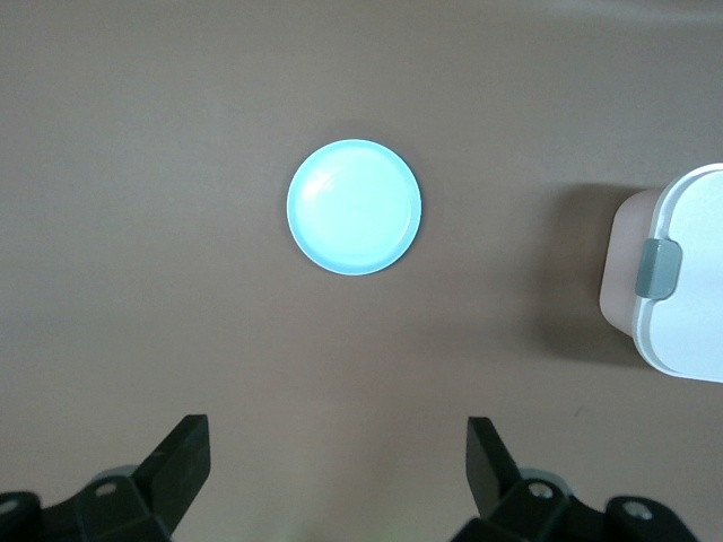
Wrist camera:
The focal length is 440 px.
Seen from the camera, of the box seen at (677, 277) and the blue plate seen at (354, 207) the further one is the blue plate.
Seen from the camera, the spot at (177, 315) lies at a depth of 0.652 metres.
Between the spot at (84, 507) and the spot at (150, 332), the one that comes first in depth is the spot at (84, 507).
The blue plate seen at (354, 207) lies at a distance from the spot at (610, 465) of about 0.558 metres.
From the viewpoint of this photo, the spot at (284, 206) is 0.625 metres away.
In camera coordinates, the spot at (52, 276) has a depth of 0.647 metres.
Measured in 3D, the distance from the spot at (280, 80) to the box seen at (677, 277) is 0.545 metres.
